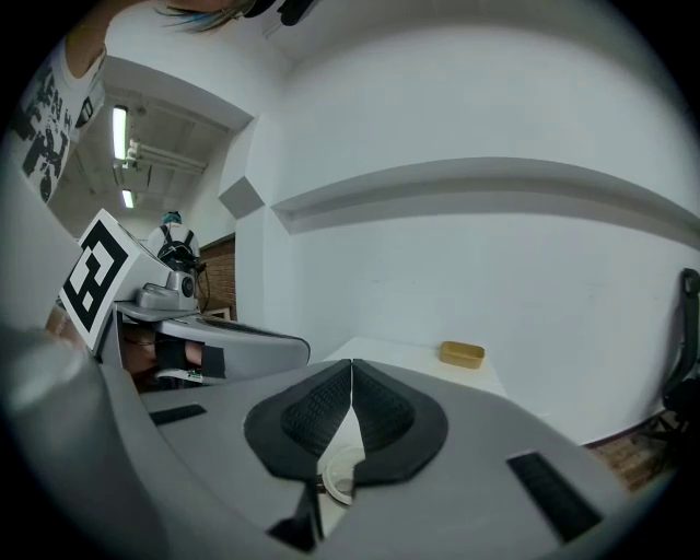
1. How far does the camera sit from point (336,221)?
85.6 centimetres.
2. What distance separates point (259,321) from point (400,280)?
84.5 centimetres.
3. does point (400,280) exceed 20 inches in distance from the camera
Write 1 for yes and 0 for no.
1
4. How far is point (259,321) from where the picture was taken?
91.5 centimetres.
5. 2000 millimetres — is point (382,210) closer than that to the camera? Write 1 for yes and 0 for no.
1
